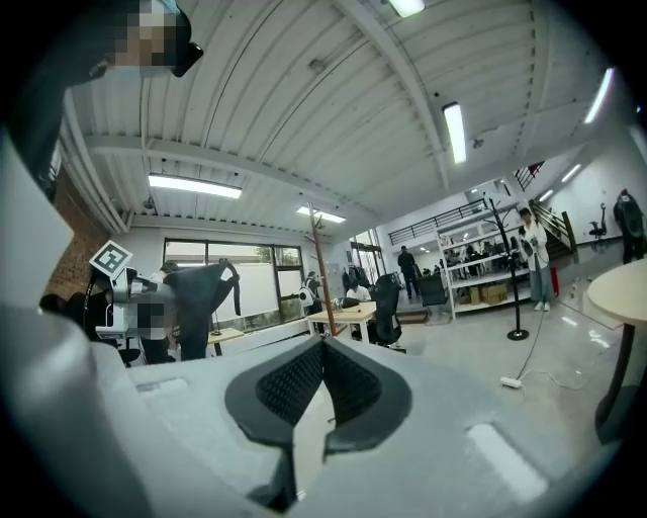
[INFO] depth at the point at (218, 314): 2.74 meters.
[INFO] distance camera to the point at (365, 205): 3.43 meters.
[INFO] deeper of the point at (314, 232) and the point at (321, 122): The point at (321, 122).
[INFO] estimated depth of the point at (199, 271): 0.24 meters.
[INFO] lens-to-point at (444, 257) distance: 2.54 meters.
